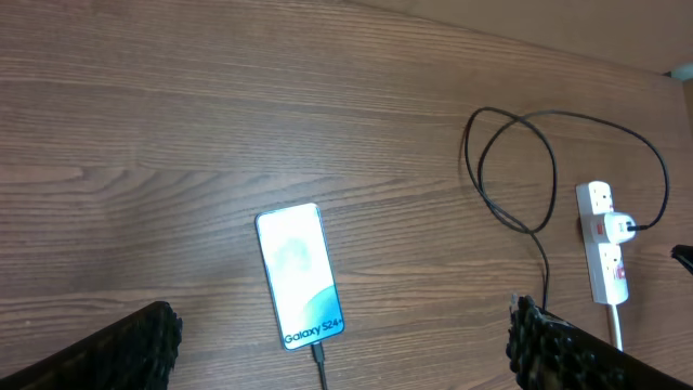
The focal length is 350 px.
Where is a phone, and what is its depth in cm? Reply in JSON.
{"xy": [289, 226], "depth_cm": 41.2}
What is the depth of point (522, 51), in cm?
62.5
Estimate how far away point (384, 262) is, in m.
0.461
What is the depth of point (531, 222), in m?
0.570
